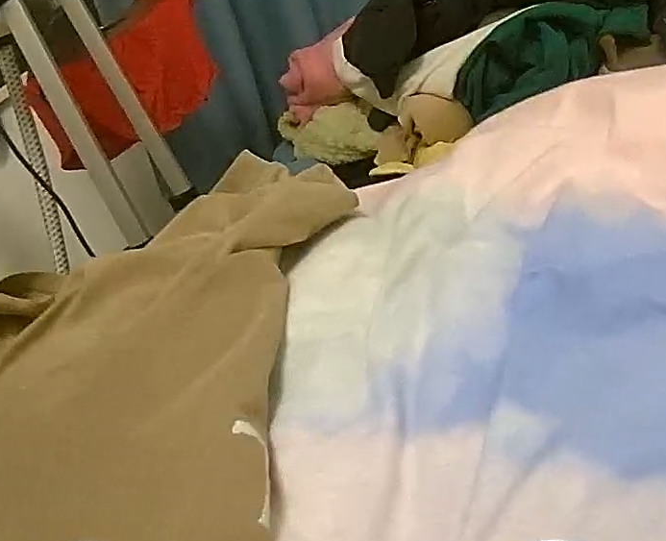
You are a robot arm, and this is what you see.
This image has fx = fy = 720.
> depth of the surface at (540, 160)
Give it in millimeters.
about 345 mm
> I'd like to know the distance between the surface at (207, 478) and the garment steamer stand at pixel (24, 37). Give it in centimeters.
about 79.9 cm
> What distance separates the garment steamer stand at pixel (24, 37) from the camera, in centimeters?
about 83.4 cm
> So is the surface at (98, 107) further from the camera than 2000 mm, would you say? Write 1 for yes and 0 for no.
0
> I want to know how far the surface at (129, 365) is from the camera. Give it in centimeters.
about 30.0 cm
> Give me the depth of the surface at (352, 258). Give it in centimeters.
about 34.2 cm
